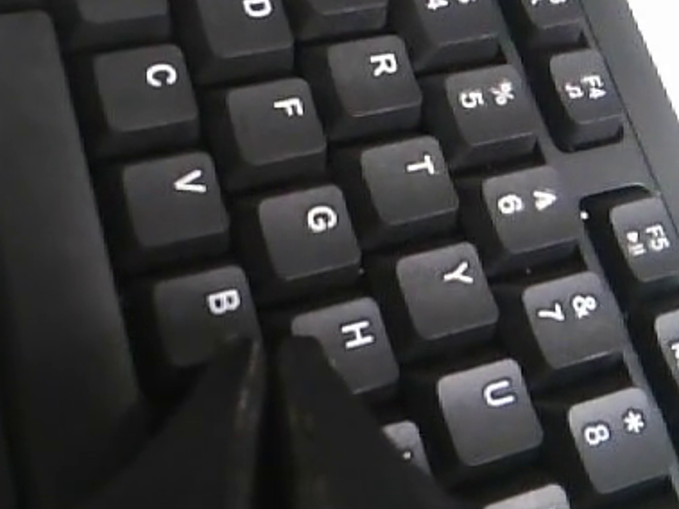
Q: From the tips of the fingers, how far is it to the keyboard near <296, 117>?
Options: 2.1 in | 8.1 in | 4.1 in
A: 2.1 in
